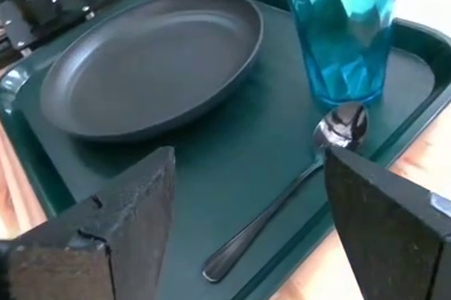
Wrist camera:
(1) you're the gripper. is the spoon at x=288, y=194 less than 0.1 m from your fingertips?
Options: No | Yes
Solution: No
